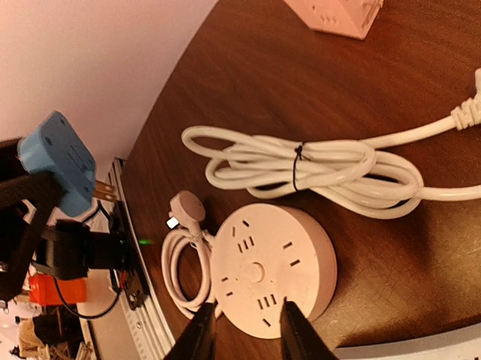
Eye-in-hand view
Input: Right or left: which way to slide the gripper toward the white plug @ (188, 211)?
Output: left
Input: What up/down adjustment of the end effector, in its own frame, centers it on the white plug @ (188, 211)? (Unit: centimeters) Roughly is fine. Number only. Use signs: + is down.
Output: 4
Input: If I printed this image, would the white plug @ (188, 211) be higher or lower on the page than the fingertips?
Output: higher
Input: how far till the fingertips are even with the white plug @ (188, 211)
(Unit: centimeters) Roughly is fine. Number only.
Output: 14
